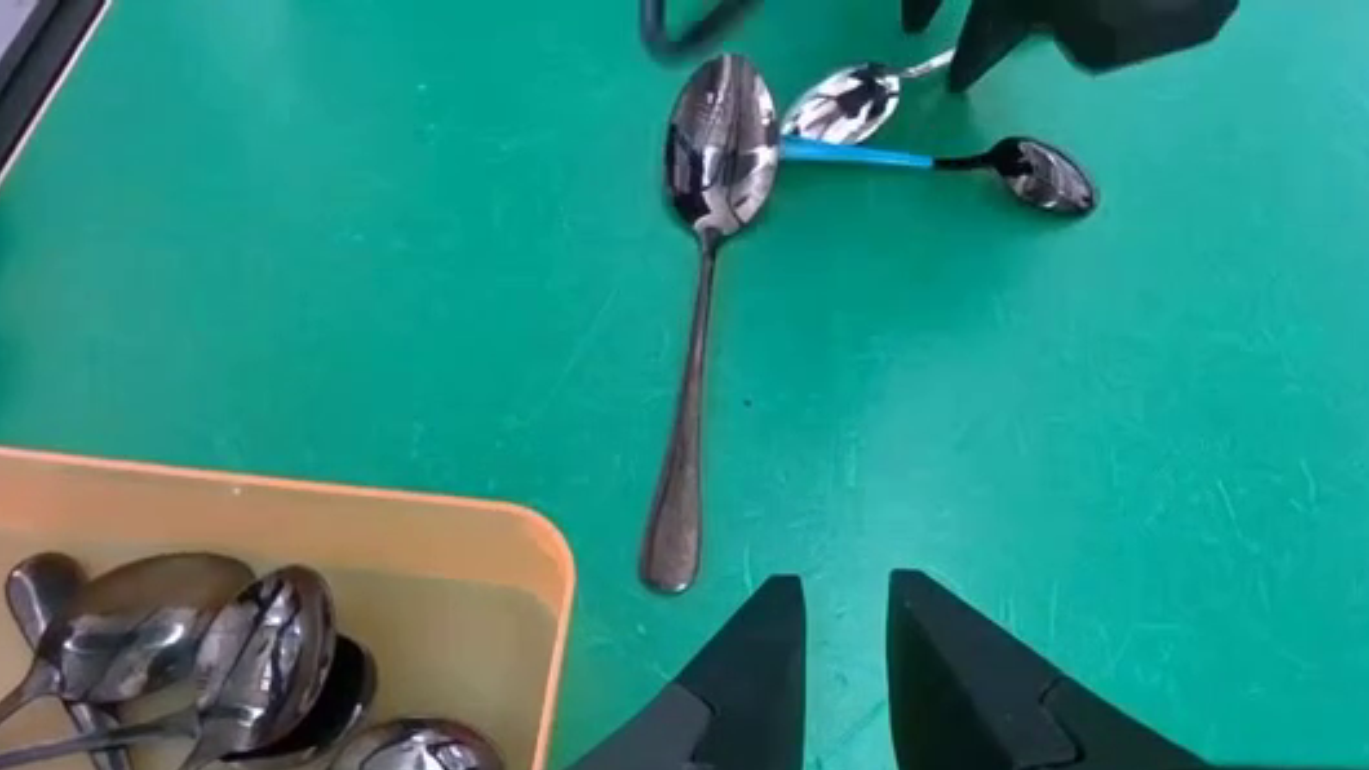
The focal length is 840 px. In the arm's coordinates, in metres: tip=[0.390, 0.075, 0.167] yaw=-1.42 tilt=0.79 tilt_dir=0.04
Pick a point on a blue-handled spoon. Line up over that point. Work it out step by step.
Blue-handled spoon: at (931, 161)
Spot straight below the gripper: (726, 750)
Offset right in the picture ≈ 0.082 m
Offset up in the picture ≈ 0.237 m
Picture right, in the arm's axes = (cos(yaw), sin(yaw)) = (cos(-1.42), sin(-1.42)) = (0.150, -0.989)
Picture up, in the arm's axes = (-sin(yaw), cos(yaw)) = (0.989, 0.150)
Move = offset right × picture right + offset up × picture up = 0.082 × (0.150, -0.989) + 0.237 × (0.989, 0.150) = (0.247, -0.046) m
Target = tip + move = (0.390, 0.075) + (0.247, -0.046) = (0.637, 0.029) m
Length of the move = √(0.247² + (-0.046)²) = 0.251 m
Lined up already (within 0.02 m)? 0.251 ≥ 0.02, so no
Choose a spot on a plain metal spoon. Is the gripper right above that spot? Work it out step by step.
Plain metal spoon: at (721, 156)
Spot straight below the gripper: (726, 750)
Offset right in the picture ≈ -0.009 m
Offset up in the picture ≈ 0.203 m
Picture right, in the arm's axes = (cos(yaw), sin(yaw)) = (cos(-1.42), sin(-1.42)) = (0.150, -0.989)
Picture up, in the arm's axes = (-sin(yaw), cos(yaw)) = (0.989, 0.150)
Move = offset right × picture right + offset up × picture up = -0.009 × (0.150, -0.989) + 0.203 × (0.989, 0.150) = (0.199, 0.039) m
Target = tip + move = (0.390, 0.075) + (0.199, 0.039) = (0.589, 0.114) m
Length of the move = √(0.199² + 0.039²) = 0.203 m
Lined up (within 0.02 m)? 0.203 ≥ 0.02, so no
